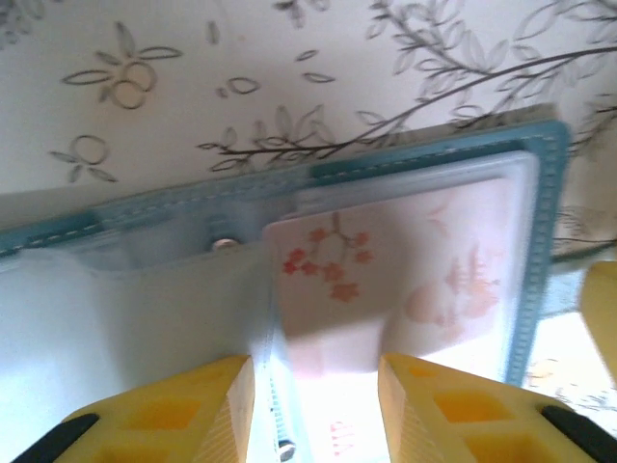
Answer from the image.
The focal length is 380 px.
* **the pink credit card at (387, 279) from fingertips, gripper axes:** 2 cm right; 2 cm up; 1 cm forward
